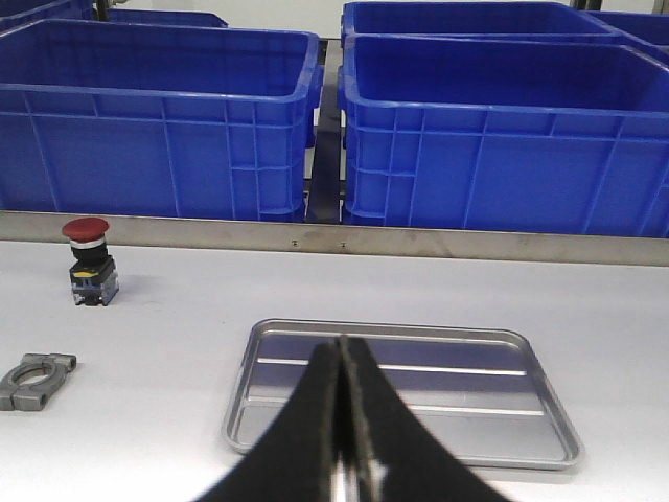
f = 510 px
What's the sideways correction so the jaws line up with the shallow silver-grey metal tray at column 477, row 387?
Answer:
Right by 107 mm.
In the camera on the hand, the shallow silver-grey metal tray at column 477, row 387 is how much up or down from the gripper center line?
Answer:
Down by 174 mm.
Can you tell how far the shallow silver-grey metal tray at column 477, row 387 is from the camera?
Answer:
395 mm.
